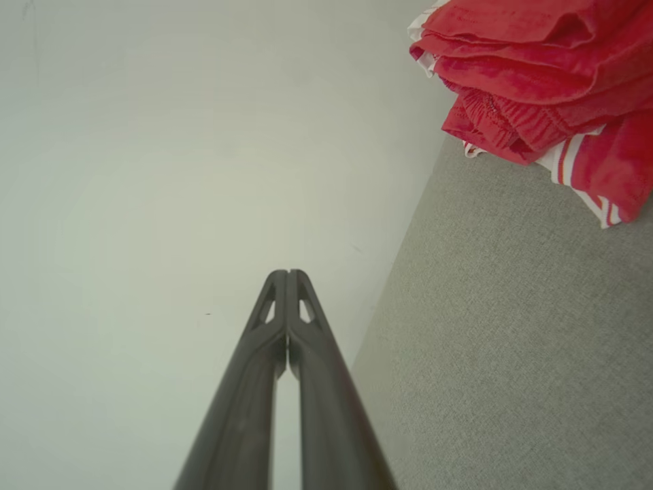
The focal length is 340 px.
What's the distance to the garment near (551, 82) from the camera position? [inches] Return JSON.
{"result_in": 5.9}
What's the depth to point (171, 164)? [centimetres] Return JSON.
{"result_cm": 47.5}
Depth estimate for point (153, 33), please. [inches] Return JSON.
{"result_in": 15.6}
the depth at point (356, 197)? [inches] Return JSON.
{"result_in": 21.0}
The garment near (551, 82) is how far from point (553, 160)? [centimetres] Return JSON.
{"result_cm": 7.1}
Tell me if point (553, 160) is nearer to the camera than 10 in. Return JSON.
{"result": true}
